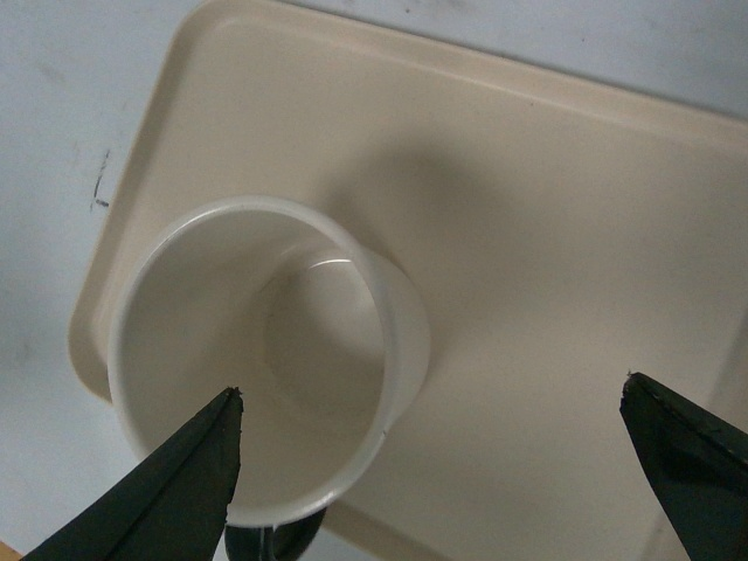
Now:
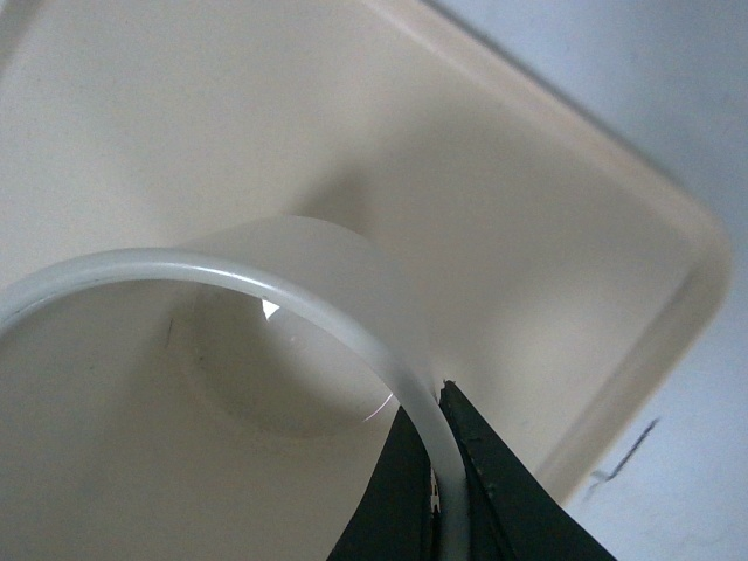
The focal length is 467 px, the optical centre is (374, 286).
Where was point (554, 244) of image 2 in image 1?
[610, 206]
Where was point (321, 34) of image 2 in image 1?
[347, 99]
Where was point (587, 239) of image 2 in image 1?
[643, 191]
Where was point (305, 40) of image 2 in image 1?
[336, 108]
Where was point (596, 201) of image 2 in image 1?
[639, 154]
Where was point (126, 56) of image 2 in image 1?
[205, 166]
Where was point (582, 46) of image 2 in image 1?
[575, 28]
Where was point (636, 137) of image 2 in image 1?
[659, 84]
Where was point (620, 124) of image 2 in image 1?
[637, 79]
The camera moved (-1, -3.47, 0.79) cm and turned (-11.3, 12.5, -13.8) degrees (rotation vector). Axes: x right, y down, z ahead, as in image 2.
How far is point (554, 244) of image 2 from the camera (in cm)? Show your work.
Match in image 1: (610, 206)
Lens distortion: small
Corrected for the turn = (610, 206) rotated by (11.3, -12.5, 13.8) degrees = (523, 164)
Disparity in y = 164 - 244 = -80 px
Pixels from centre = 164 - 286 = -122 px
Depth = (focal length * move down - pixels from centre * move ahead) / disparity = (467 * (-3.47) - (-122) * 0.79) / (-80) = (-1620.49 - (-96.38)) / (-80) = -1524.11 / (-80) = 19.1 cm
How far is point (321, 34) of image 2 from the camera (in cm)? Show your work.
Match in image 1: (347, 99)
Lens distortion: small
Corrected for the turn = (347, 99) rotated by (11.3, -12.5, 13.8) degrees = (299, -40)
Disparity in y = -40 - 34 = -74 px
Pixels from centre = -40 - 286 = -326 px
Depth = (focal length * move down - pixels from centre * move ahead) / disparity = (467 * (-3.47) - (-326) * 0.79) / (-74) = (-1620.49 - (-257.54)) / (-74) = -1362.95 / (-74) = 18.4 cm
